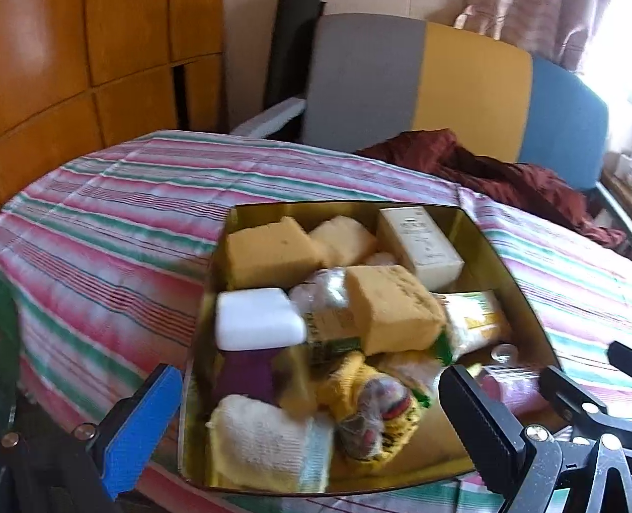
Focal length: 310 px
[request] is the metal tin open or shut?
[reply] It's open, with no lid on it.
[request] Less than 6 in from the camera: is that where the point at (113, 248) is?
[reply] No
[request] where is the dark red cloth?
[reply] It's lying at the far edge of the striped cloth, in front of the grey, yellow and blue chair back.
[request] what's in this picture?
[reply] A gold-coloured tin of assorted soap-like blocks and small packages sits on a striped cloth, with black gripper parts at the edges and a multicoloured chair behind.
